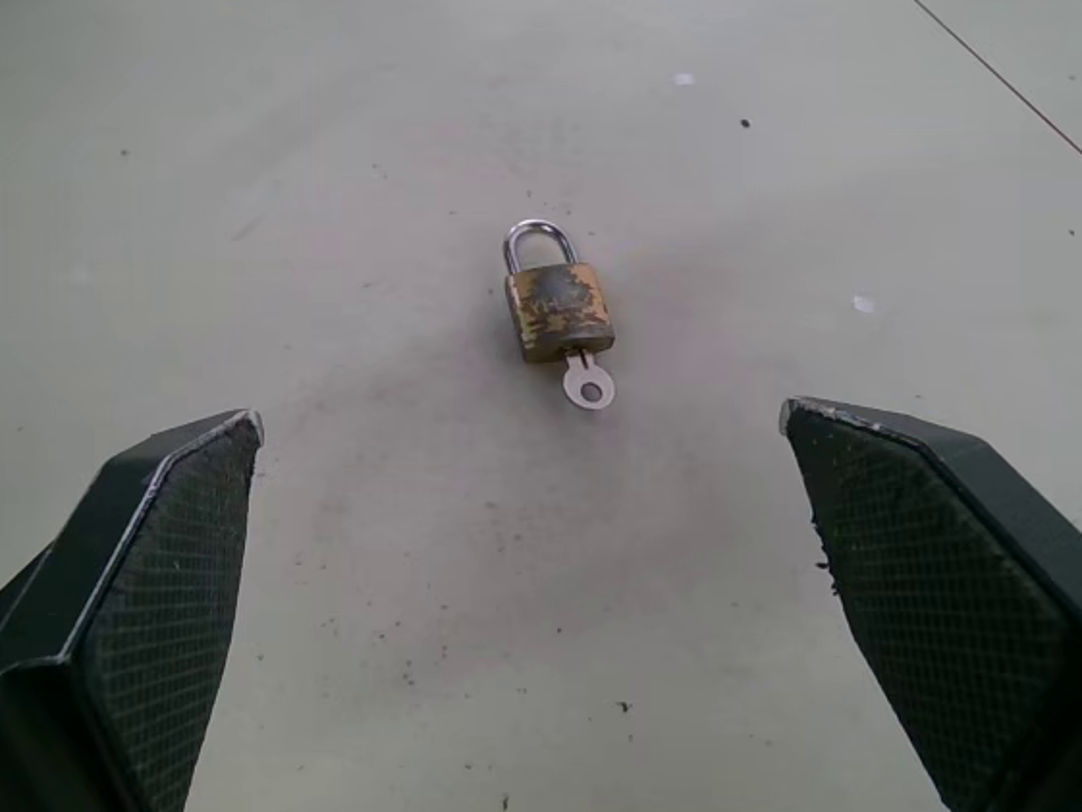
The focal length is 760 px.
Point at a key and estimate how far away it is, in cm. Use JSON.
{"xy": [589, 378], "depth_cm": 19.5}
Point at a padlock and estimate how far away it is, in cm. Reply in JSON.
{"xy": [558, 305], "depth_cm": 19.6}
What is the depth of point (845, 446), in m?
0.09
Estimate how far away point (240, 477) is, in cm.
9.5
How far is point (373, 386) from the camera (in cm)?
19.6
